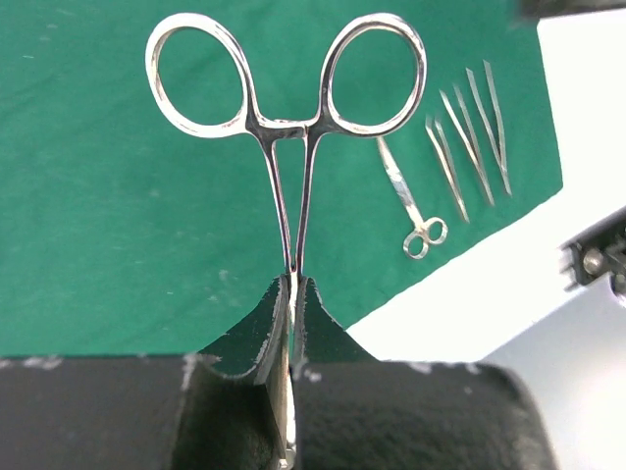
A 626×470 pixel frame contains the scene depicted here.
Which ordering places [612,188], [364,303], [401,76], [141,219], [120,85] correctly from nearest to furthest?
1. [120,85]
2. [141,219]
3. [401,76]
4. [364,303]
5. [612,188]

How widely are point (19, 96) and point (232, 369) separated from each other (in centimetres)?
28.7

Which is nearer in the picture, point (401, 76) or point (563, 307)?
point (401, 76)

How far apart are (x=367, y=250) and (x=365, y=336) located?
9.4 cm

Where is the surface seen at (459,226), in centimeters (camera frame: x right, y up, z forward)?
(15.3, 0.9, 40.3)

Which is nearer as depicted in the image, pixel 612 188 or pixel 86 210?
pixel 86 210

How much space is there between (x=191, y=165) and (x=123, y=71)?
0.079m

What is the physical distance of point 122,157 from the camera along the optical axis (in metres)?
0.285

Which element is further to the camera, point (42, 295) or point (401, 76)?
point (401, 76)

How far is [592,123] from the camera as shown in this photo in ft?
1.428

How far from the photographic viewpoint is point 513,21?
36.7 cm

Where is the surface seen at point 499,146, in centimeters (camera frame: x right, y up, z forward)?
(19.1, 9.0, 39.4)

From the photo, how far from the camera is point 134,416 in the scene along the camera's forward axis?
3.0 centimetres

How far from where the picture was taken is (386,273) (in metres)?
0.386

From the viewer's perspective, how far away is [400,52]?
33.6cm

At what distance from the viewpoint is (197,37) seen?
11.12 inches

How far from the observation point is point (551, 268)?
0.473 metres

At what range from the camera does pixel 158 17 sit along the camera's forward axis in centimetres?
27.1

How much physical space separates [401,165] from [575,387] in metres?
0.452

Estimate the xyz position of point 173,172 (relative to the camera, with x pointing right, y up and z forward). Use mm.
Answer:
(-109, 49, 299)

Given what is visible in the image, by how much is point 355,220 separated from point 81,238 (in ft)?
0.746

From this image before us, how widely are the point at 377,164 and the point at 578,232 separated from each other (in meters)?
0.298

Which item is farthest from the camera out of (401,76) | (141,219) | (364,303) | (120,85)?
(364,303)
